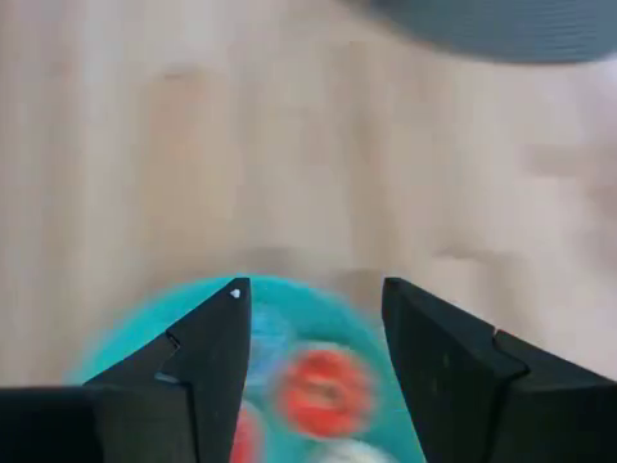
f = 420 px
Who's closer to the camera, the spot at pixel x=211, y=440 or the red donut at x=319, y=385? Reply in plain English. Looking at the spot at pixel x=211, y=440 and the red donut at x=319, y=385, what sits nearer the lens is the spot at pixel x=211, y=440.
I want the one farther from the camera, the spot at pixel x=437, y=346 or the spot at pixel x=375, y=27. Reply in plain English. Checking the spot at pixel x=437, y=346 against the spot at pixel x=375, y=27, the farther from the camera turns out to be the spot at pixel x=375, y=27.
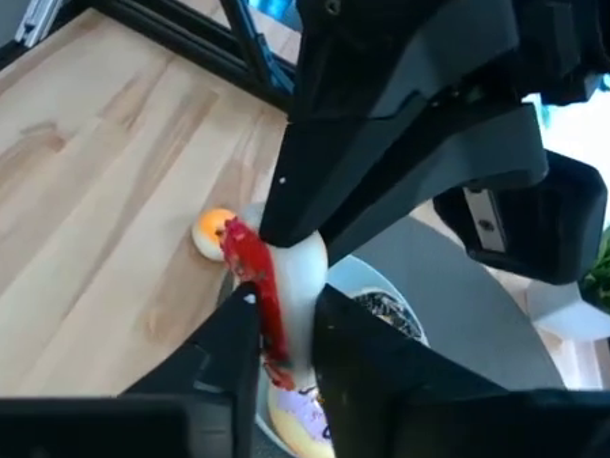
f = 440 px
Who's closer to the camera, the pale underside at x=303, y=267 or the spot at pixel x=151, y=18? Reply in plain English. Looking at the pale underside at x=303, y=267 and the spot at pixel x=151, y=18, what sits nearer the lens is the pale underside at x=303, y=267.
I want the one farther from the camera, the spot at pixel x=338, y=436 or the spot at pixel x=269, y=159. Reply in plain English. Checking the spot at pixel x=338, y=436 against the spot at pixel x=269, y=159, the farther from the camera turns out to be the spot at pixel x=269, y=159.
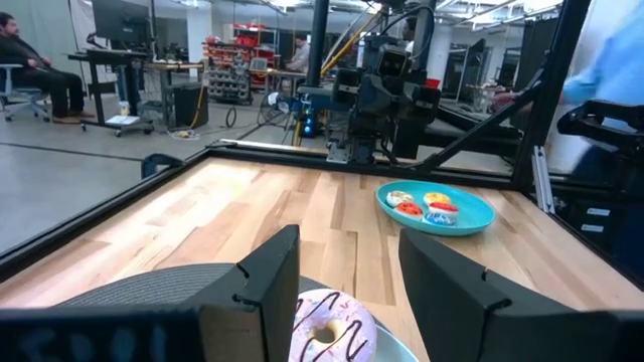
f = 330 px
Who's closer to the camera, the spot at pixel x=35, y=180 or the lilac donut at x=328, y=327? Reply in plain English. Looking at the spot at pixel x=35, y=180 and the lilac donut at x=328, y=327, what sits nearer the lens is the lilac donut at x=328, y=327.
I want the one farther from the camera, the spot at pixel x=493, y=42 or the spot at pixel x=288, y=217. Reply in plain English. Checking the spot at pixel x=493, y=42 against the spot at pixel x=288, y=217, the farther from the camera turns out to be the spot at pixel x=493, y=42.
